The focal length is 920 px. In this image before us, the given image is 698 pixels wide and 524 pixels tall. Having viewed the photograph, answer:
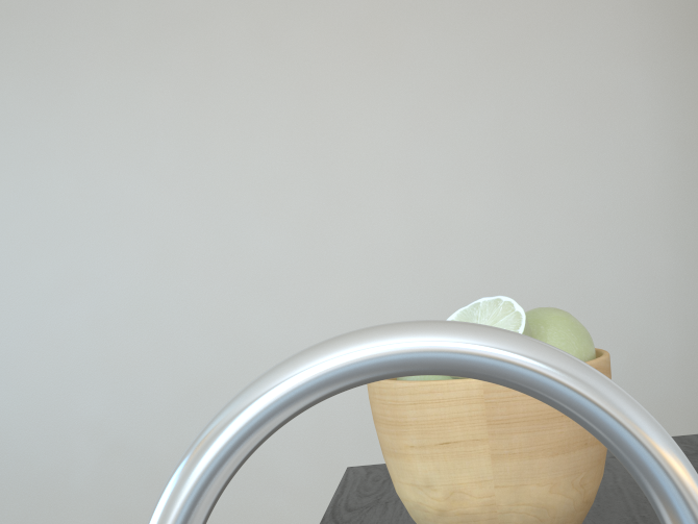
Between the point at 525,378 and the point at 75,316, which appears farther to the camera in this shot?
the point at 75,316

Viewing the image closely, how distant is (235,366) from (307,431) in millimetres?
348

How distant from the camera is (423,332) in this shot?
0.75 ft

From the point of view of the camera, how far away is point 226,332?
11.2 ft

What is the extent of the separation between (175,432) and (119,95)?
1.25 meters

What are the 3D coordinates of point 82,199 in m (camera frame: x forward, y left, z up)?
(3.48, 0.98, 0.23)

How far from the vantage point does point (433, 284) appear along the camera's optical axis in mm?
3340

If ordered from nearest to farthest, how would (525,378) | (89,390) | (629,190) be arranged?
(525,378) → (629,190) → (89,390)

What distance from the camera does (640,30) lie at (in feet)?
10.7

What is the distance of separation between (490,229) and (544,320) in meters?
2.59

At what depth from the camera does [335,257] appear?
338 cm

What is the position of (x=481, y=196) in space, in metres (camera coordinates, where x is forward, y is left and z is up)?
(3.32, -0.48, 0.24)

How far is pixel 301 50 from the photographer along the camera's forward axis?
11.1 ft

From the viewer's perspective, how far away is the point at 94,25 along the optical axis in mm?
3477

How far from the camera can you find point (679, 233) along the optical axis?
10.6 feet

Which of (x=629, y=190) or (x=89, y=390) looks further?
(x=89, y=390)

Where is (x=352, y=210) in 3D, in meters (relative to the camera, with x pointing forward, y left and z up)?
(3.37, -0.01, 0.19)

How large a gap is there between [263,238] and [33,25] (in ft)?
3.92

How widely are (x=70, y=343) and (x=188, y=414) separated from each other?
0.50 m

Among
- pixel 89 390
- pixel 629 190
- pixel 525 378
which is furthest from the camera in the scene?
pixel 89 390

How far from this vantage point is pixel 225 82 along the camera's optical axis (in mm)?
3424

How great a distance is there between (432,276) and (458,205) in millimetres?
273
